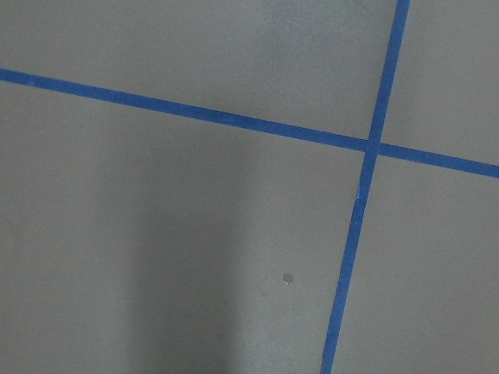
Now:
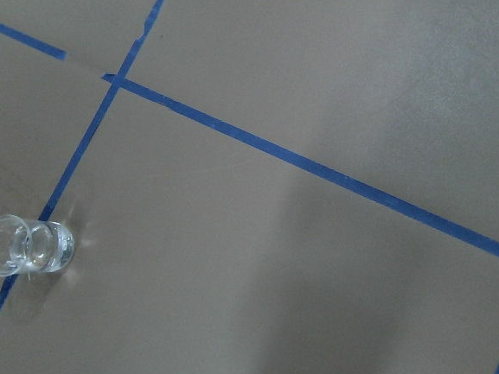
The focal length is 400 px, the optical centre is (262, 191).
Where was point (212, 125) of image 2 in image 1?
[25, 82]
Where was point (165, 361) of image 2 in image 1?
[54, 330]
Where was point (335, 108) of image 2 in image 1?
[150, 35]
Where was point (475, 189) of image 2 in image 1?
[297, 87]
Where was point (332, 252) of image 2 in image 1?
[185, 181]
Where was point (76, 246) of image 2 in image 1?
out of view
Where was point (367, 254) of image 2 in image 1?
[217, 173]
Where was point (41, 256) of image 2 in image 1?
out of view
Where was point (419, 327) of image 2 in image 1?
[277, 225]
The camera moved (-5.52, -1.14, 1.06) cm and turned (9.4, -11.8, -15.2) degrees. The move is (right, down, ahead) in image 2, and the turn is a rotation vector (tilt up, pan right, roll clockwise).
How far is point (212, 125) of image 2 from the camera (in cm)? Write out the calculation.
In image 1: (25, 82)
Lens distortion: small
Corrected for the turn = (25, 82) rotated by (-9.4, 11.8, 15.2) degrees = (155, 115)
Disparity in x = 155 - 212 = -57 px
Pixels from centre = 155 - 262 = -107 px
Depth = (focal length · move right - pixels from centre · move ahead) / disparity = (400 · (-5.52) - (-107) · 1.06) / (-57) = (-2208 - (-113.42)) / (-57) = -2094.58 / (-57) = 36.7 cm
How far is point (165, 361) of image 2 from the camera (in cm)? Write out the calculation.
In image 1: (54, 330)
Lens distortion: small
Corrected for the turn = (54, 330) rotated by (-9.4, 11.8, 15.2) degrees = (105, 342)
Disparity in x = 105 - 165 = -60 px
Pixels from centre = 105 - 262 = -157 px
Depth = (focal length · move right - pixels from centre · move ahead) / disparity = (400 · (-5.52) - (-157) · 1.06) / (-60) = (-2208 - (-166.42)) / (-60) = -2041.58 / (-60) = 34.0 cm
